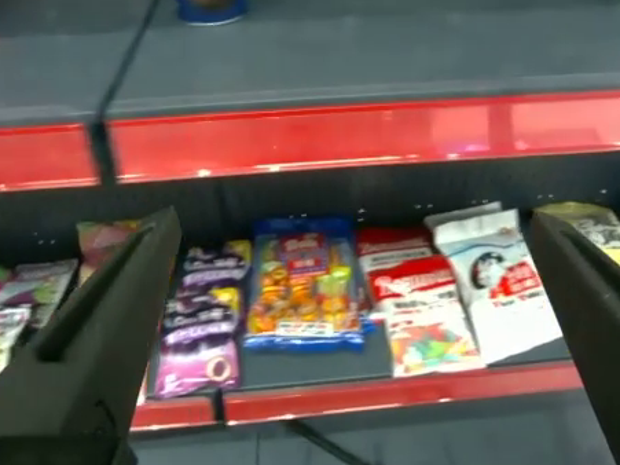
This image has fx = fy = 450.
<question>How far off is the spot at pixel 589,36 from whoever took this picture?</question>
<answer>About 35.1 centimeters</answer>
<question>Need the farther of the spot at pixel 597,451 and the spot at pixel 4,22 from the camera.</question>
<answer>The spot at pixel 597,451</answer>
<question>What is the true 3D distance from the spot at pixel 597,451 to the spot at pixel 68,270?</question>
<answer>About 106.3 centimeters</answer>
<question>What's the z-distance of the spot at pixel 68,270 from the camera?</question>
<answer>About 73.5 centimeters</answer>
<question>Quick one: depth of the spot at pixel 14,116?</question>
<answer>About 30.1 centimeters</answer>
<question>Please compute the straight-line distance between the spot at pixel 517,207 and the spot at pixel 14,257.</question>
<answer>About 88.6 centimeters</answer>
<question>Find the distance between the spot at pixel 517,207 and the camera.</question>
<answer>About 79.6 centimeters</answer>
